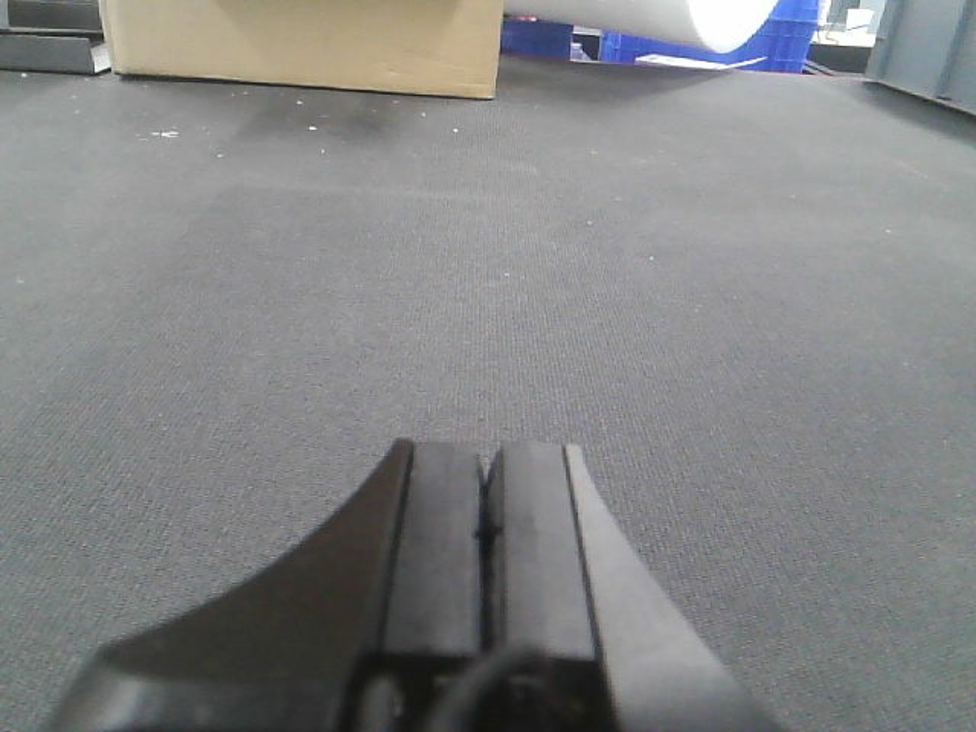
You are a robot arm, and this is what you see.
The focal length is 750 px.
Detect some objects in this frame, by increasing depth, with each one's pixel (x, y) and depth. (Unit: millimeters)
1. brown cardboard box: [447, 48]; 937 mm
2. blue plastic crate: [519, 37]; 1337 mm
3. blue plastic crate: [783, 41]; 1526 mm

